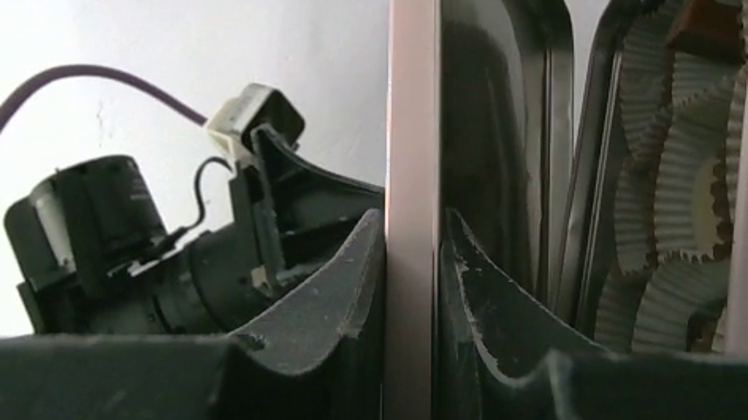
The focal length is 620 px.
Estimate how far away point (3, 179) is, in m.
0.550
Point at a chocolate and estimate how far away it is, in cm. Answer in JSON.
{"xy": [707, 26], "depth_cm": 20.6}
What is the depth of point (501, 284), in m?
0.096
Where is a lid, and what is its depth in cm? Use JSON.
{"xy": [479, 18], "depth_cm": 19.3}
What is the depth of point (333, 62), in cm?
48.3
